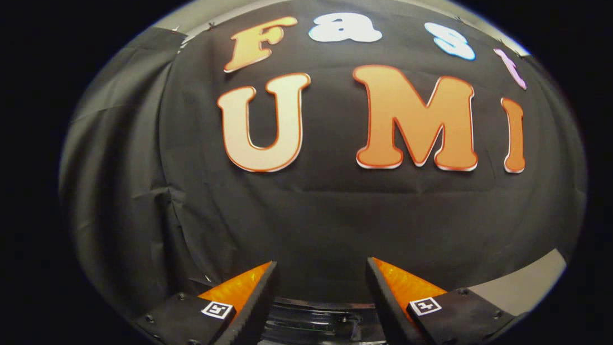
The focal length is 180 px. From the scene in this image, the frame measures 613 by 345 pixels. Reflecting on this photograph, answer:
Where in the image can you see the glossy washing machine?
[318, 323]

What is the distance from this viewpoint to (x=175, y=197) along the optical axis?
0.56m

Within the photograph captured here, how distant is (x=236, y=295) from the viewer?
0.08 m

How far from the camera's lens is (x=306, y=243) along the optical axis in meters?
0.54

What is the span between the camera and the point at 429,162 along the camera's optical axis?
397 mm

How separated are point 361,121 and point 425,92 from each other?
0.22 metres

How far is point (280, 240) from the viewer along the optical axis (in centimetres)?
57.0

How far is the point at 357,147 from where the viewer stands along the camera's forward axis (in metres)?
0.45

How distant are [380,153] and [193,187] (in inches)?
26.34

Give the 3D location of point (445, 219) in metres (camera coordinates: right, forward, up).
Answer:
(0.418, 0.401, -0.155)

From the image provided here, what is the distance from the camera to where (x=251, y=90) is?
1.664ft

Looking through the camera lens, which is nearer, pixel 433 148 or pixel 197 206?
pixel 433 148

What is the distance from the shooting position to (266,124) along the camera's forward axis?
511mm

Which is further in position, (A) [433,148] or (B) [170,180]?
(B) [170,180]

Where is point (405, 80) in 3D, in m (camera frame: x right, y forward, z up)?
(0.260, 0.373, 0.299)

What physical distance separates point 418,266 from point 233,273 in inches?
31.20

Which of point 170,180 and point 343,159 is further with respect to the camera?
point 170,180

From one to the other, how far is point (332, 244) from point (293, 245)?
0.449 ft
